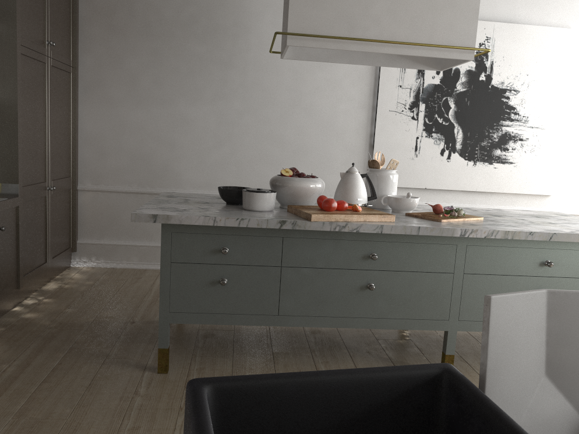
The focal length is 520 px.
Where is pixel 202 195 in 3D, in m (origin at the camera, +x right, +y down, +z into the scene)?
(-0.48, -0.12, 2.85)

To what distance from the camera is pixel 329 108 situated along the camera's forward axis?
158 inches

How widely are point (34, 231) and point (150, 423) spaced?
6.05 ft

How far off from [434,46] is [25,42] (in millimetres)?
2246

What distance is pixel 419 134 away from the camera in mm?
4065

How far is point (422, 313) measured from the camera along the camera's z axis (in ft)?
7.68

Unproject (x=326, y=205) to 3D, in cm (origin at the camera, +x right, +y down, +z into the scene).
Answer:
(16, -5, 223)

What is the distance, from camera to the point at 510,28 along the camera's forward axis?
4.01m

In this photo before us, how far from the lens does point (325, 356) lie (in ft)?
8.43

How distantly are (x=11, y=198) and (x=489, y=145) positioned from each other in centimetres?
340

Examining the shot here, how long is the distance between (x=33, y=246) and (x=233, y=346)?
1509 millimetres

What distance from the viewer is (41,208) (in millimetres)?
3311

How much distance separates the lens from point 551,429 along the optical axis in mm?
1159

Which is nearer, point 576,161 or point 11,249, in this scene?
point 11,249

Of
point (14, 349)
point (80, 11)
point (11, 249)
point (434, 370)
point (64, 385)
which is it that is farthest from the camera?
point (80, 11)

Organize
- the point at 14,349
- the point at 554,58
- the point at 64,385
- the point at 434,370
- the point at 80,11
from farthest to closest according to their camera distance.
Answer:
1. the point at 554,58
2. the point at 80,11
3. the point at 14,349
4. the point at 64,385
5. the point at 434,370

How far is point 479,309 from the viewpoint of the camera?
93.0 inches

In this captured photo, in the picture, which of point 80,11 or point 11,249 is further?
point 80,11

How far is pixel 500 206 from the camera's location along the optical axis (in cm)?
425

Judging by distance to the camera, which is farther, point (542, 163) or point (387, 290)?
point (542, 163)

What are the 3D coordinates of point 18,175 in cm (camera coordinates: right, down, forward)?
(-151, -23, 288)

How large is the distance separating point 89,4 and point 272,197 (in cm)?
244

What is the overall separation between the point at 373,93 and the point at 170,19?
1.62m
